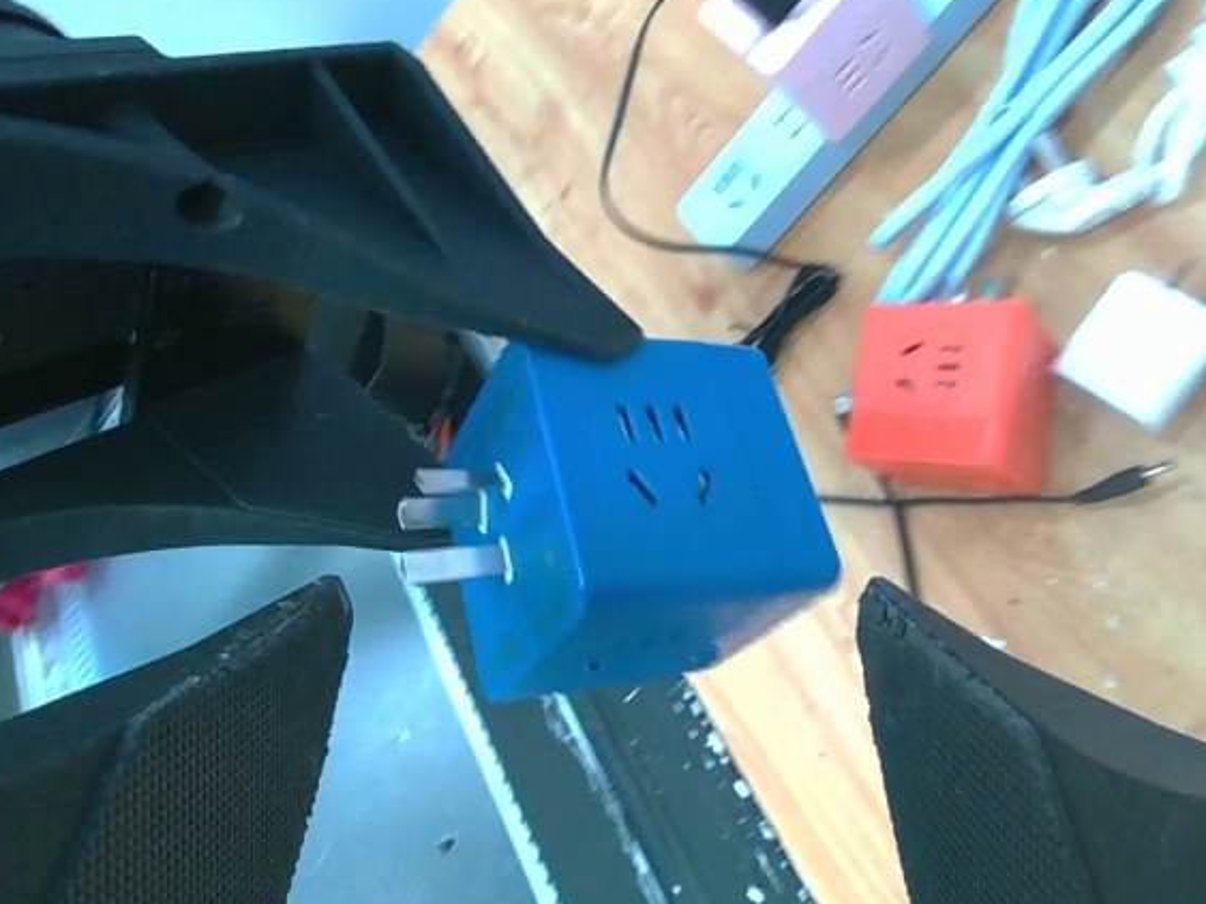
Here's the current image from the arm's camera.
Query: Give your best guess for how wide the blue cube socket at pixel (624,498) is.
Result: Close to 7.5 cm.
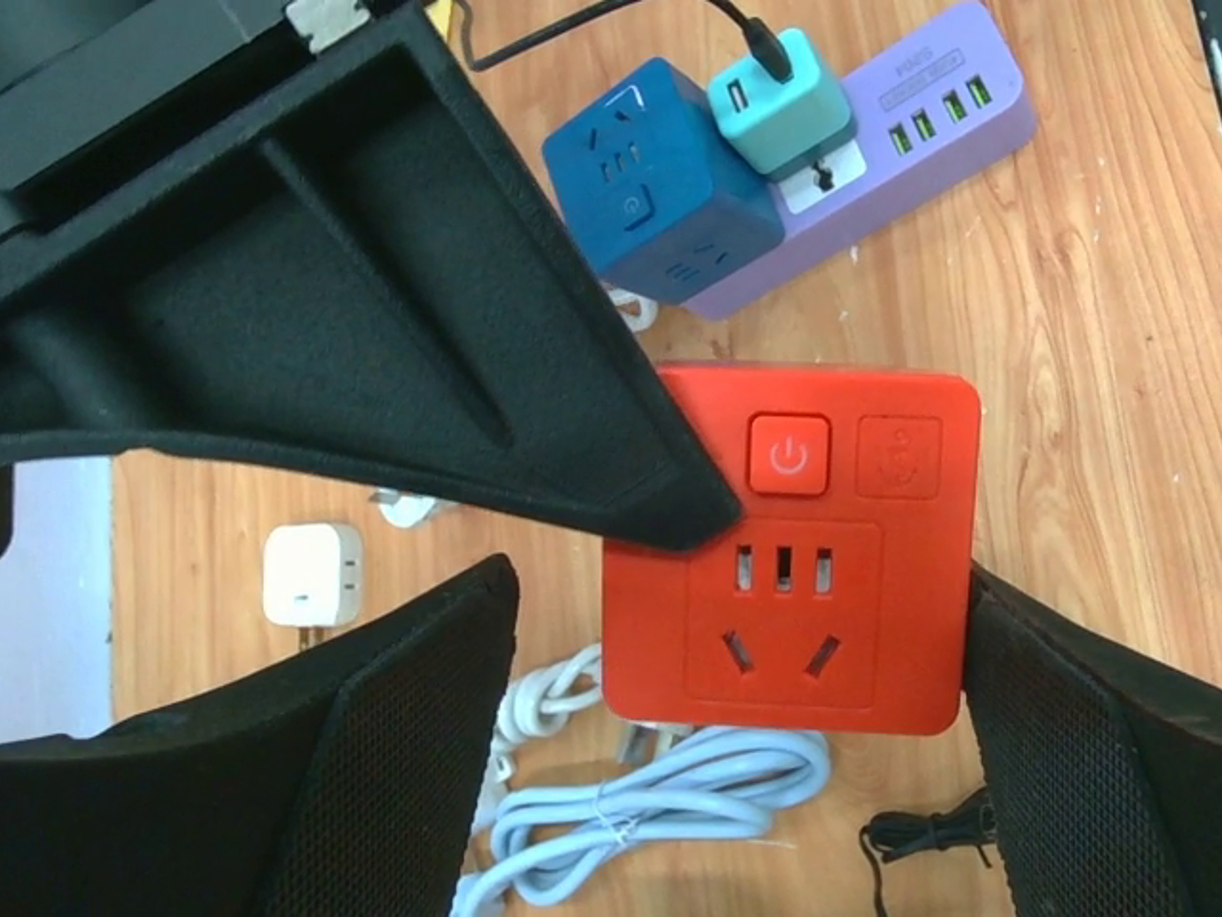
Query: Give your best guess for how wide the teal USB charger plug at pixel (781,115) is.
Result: Close to 4.2 cm.
